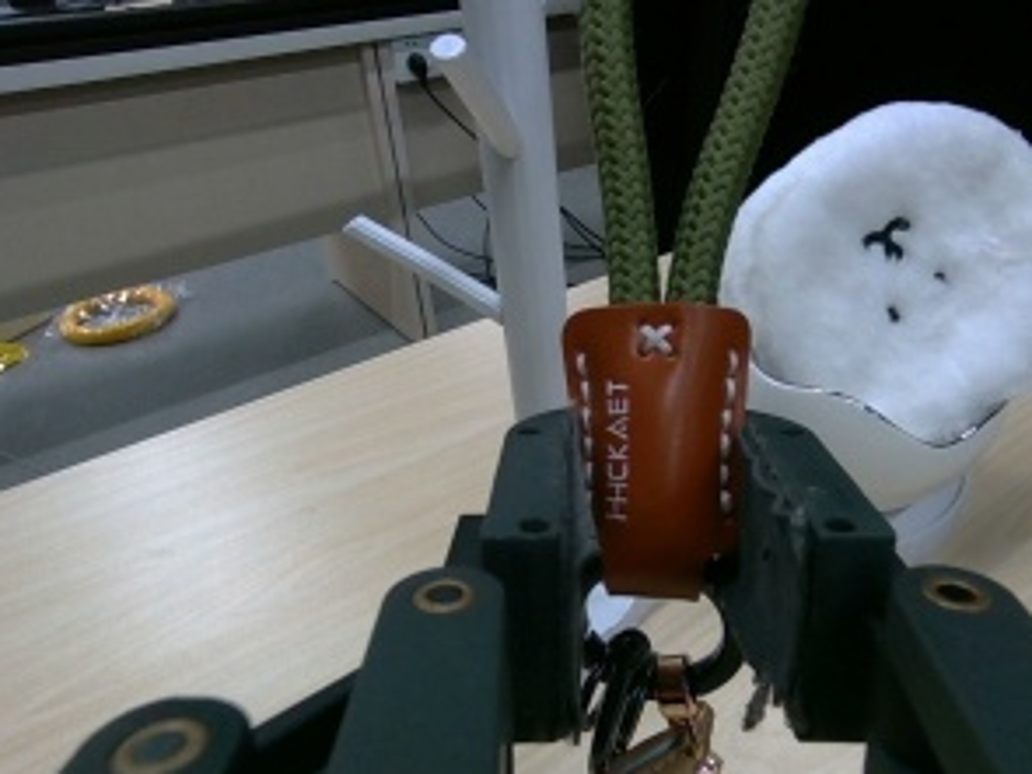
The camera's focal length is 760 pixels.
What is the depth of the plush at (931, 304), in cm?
28.7
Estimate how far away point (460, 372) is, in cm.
47.0
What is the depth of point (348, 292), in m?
2.127
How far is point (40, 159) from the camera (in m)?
1.246
